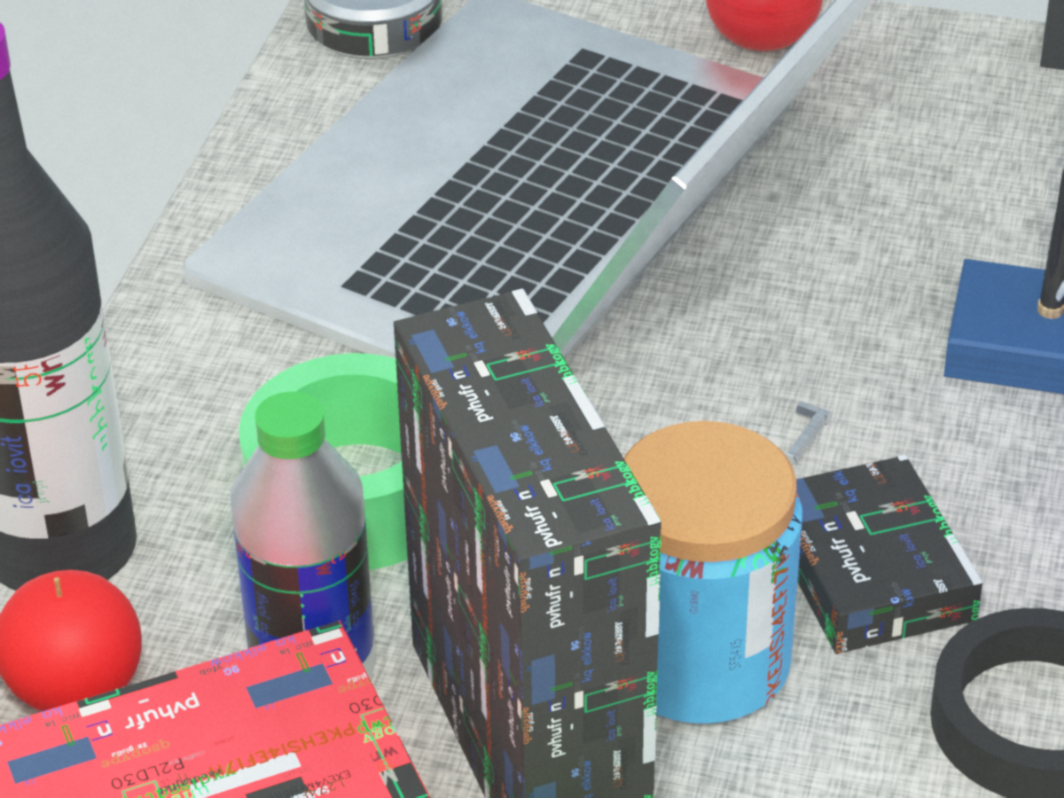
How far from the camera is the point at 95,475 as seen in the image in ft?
4.208

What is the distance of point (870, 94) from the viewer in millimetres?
1625

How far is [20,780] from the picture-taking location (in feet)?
3.788

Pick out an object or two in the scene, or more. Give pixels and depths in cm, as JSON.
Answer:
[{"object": "jar", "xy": [721, 567], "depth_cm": 118.3}, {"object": "hex key", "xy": [809, 430], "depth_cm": 139.2}]

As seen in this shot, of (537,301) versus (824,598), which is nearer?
(824,598)

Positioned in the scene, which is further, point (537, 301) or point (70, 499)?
point (537, 301)

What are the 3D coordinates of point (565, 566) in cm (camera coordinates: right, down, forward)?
(1.3, 6.5, 106.0)

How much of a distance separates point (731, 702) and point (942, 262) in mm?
369

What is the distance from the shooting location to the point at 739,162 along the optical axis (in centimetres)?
157.0

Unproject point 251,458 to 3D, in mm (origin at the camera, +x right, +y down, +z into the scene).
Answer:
(-124, 26, 1200)

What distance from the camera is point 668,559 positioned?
3.890ft

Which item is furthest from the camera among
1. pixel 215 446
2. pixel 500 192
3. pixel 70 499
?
pixel 500 192

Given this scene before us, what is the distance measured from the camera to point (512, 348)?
1142 mm

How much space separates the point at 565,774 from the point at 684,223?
46.9 centimetres

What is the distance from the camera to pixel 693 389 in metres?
1.427

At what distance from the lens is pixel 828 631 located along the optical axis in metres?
1.285

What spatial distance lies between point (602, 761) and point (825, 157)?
54.2 centimetres

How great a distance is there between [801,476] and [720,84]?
0.330 m
